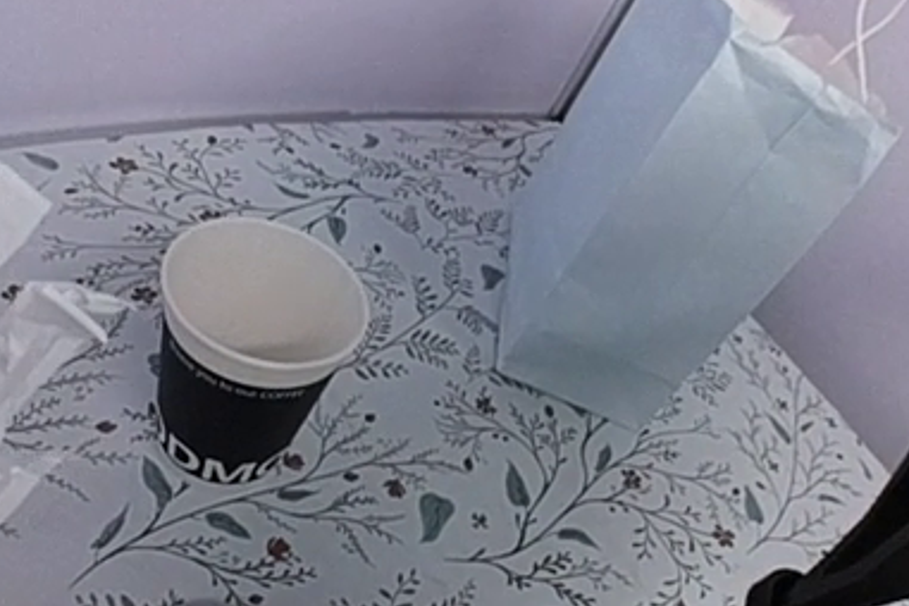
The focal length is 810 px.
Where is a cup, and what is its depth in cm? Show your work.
Location: (266, 306)
Edge pixels: (258, 461), (268, 222)
Span in pixels = √((268 - 258)² + (461 - 222)²) = 239 px
Physical span ≈ 10.6 cm
Distance from the camera = focal length × physical span / span in pixels = 810 × 10.6 / 239 = 35.9 cm
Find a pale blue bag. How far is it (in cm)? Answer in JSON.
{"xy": [721, 137], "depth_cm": 39.3}
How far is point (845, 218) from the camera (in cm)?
70.8
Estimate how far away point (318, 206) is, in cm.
55.4
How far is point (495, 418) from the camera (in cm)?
49.6
